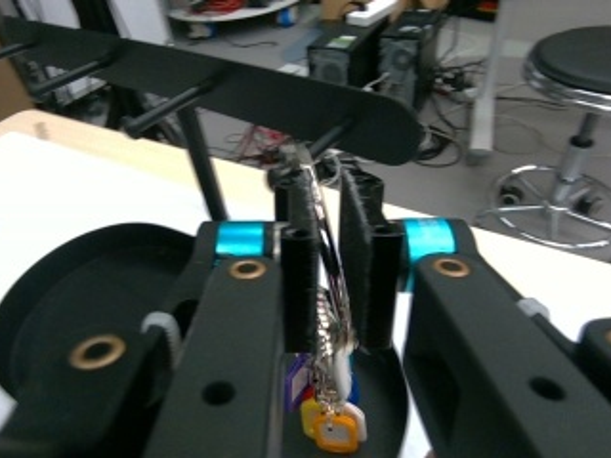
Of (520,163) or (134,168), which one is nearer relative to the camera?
(134,168)

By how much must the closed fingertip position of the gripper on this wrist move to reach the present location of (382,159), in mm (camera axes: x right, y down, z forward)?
(21, -30, 29)

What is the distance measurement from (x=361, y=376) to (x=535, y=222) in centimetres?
112.4

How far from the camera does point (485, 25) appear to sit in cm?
233.8

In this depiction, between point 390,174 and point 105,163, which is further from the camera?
point 390,174

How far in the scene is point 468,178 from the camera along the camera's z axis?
1.383m

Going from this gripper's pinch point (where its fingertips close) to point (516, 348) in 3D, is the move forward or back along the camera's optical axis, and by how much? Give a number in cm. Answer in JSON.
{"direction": "back", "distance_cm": 5.5}

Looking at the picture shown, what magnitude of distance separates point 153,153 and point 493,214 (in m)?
1.039

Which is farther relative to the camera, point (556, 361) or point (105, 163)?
point (105, 163)

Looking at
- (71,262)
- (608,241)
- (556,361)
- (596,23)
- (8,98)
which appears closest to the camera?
(556,361)

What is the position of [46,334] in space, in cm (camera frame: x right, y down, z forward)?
(-19.5, 8.0, 30.4)

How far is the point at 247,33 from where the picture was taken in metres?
2.580

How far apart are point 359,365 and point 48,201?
36.4 centimetres

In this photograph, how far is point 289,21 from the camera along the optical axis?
2643 mm

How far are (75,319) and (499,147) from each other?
1.501 m

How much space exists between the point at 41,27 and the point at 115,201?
8.81 inches

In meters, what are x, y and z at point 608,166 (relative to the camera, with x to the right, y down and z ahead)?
(0.990, -0.204, 1.382)

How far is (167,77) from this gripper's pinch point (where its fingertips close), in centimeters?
12.1

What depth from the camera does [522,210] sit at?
117.1cm

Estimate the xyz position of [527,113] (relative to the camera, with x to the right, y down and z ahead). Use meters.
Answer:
(0.861, -0.449, 1.630)

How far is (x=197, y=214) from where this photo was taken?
392 mm

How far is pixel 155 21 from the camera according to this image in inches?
85.87

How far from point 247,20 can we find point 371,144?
300.3 cm

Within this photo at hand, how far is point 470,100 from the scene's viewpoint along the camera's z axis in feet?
5.671

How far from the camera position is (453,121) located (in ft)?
5.456

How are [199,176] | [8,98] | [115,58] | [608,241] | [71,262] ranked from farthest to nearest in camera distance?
1. [8,98]
2. [608,241]
3. [71,262]
4. [199,176]
5. [115,58]

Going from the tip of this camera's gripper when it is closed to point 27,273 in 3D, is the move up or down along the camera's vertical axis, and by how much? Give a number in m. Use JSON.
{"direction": "down", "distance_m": 0.028}
